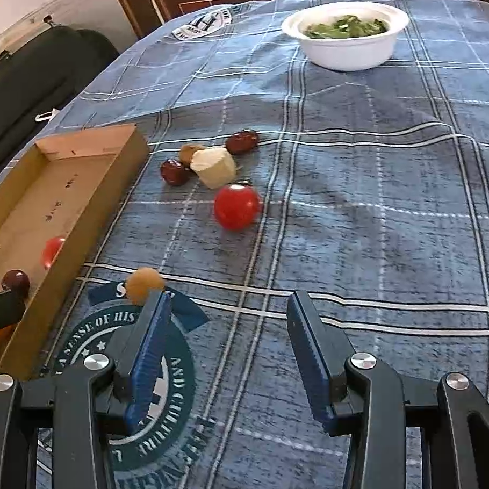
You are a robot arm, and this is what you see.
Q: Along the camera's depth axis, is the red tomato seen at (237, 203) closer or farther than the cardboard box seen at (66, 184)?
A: Closer
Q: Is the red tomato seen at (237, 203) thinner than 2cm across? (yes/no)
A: No
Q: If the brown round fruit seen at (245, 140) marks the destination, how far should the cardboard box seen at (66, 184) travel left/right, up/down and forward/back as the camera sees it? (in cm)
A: Right by 21cm / up by 3cm / back by 8cm
